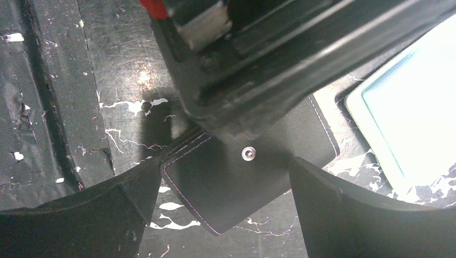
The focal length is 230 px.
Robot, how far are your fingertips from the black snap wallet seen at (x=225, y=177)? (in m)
0.010
